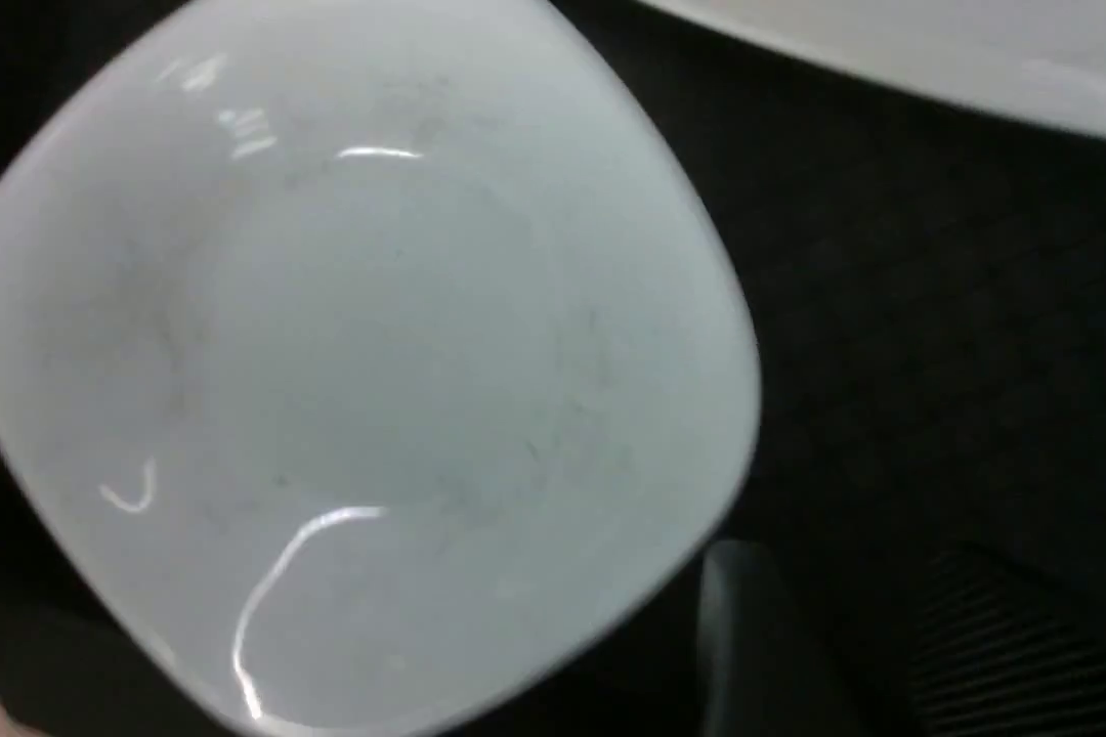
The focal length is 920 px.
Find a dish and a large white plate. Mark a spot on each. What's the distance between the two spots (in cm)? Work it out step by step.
Dish: at (354, 331), depth ≈ 19.0 cm
Large white plate: at (1041, 62), depth ≈ 17.9 cm
Difference in the image plane ≈ 14.4 cm
Depth difference = 19.0 - 17.9 = 1.1 cm
Distance = √(difference in the image plane² + depth difference²) = √(14.4² + 1.1²) = 14.4 cm
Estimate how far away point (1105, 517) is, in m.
0.19
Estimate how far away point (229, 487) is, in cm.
18.6
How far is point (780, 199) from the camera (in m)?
0.19
